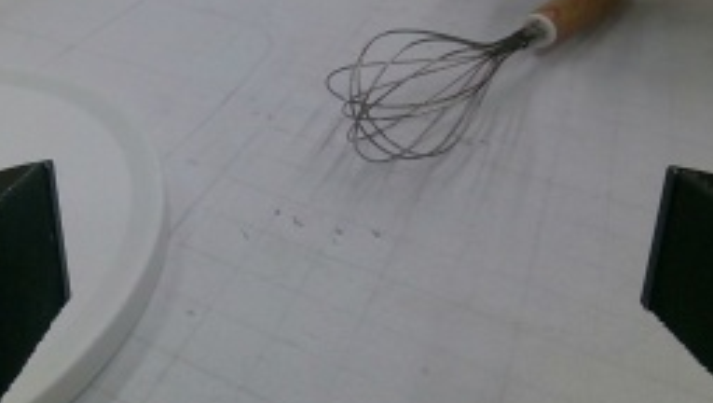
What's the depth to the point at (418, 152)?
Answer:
271 mm
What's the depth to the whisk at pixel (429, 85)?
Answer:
313 mm
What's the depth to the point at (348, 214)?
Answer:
239 mm
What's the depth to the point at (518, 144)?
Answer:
282 mm
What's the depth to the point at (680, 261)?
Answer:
92 mm
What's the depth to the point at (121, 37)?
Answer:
321 mm
